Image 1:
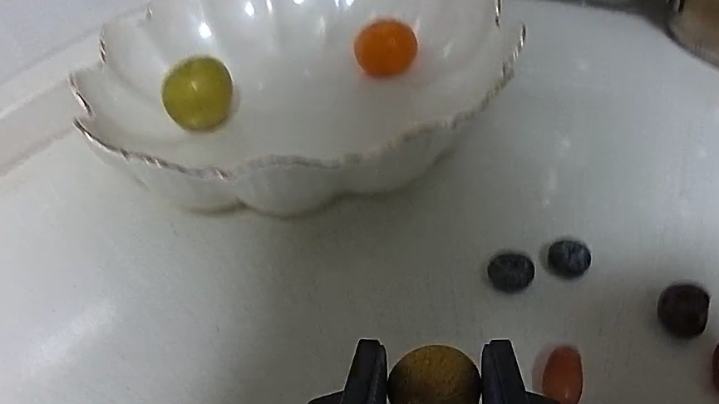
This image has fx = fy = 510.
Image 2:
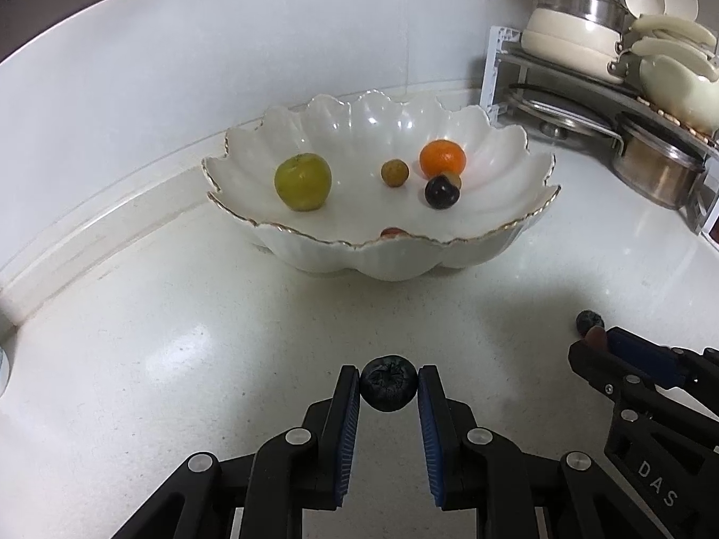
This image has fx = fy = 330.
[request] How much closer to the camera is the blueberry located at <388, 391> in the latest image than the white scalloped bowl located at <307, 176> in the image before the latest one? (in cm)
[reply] 10.1
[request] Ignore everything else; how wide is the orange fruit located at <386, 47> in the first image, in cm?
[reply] 4.6
